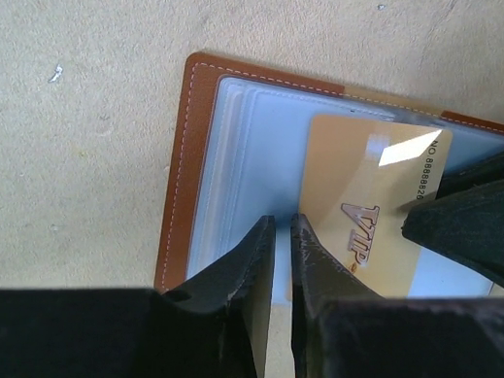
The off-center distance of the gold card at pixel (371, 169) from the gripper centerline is 1.4 inches right.
